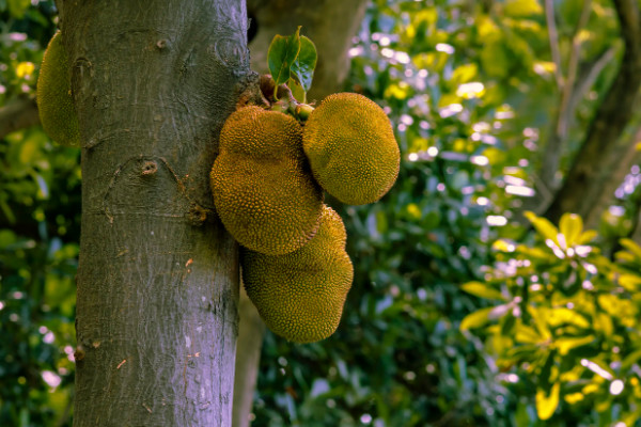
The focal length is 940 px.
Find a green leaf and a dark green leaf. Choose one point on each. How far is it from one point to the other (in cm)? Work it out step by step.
Green leaf: at (283, 56), depth: about 177.4 cm
Dark green leaf: at (305, 64), depth: about 183.8 cm
Offset in the image plane: about 4.0 cm
Depth offset = 183.8 - 177.4 = 6.4 cm
Total distance = sqrt(offset in the image plane^2 + depth offset^2) = sqrt(4.0^2 + 6.4^2) = 7.5 cm
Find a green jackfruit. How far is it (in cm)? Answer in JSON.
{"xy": [265, 183], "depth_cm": 164.6}
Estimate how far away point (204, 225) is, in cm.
156.9
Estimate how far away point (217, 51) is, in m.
1.632
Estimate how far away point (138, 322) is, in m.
1.471
